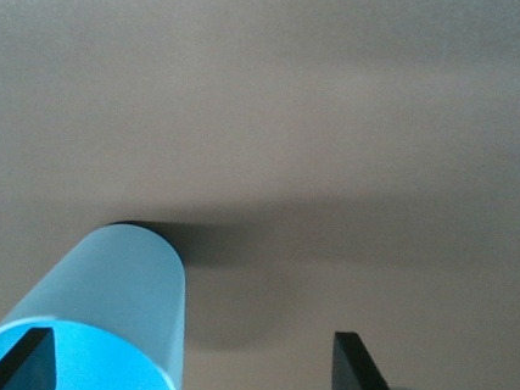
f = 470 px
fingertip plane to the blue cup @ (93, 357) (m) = 0.052
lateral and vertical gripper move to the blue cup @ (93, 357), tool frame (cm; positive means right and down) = -5.1, 2.5
